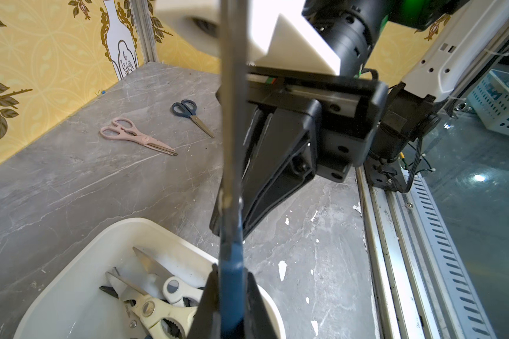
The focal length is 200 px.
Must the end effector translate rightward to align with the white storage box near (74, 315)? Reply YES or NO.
NO.

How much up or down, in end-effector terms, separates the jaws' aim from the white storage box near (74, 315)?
16.6 cm down.

